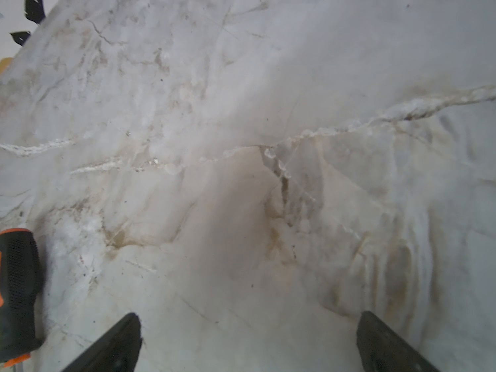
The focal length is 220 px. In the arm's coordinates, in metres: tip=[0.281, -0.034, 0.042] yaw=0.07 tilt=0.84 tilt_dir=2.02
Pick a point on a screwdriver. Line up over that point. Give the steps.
Screwdriver: pixel (14, 280)
Spot straight below the gripper: (268, 311)
Error right in the picture ≈ -0.202 m
Error up in the picture ≈ 0.013 m
Picture right, in the arm's axes = (cos(yaw), sin(yaw)) = (cos(0.07), sin(0.07)) = (0.998, 0.070)
Picture up, in the arm's axes = (-sin(yaw), cos(yaw)) = (-0.070, 0.998)
Move = error right · picture right + error up · picture up = -0.202 · (0.998, 0.070) + 0.013 · (-0.070, 0.998) = (-0.203, -0.001) m
New position = tip + move = (0.281, -0.034) + (-0.203, -0.001) = (0.078, -0.035) m
Distance to move = √((-0.203)² + (-0.001)²) = 0.203 m
Lined up before the move (within 0.02 m)? 0.203 ≥ 0.02, so no
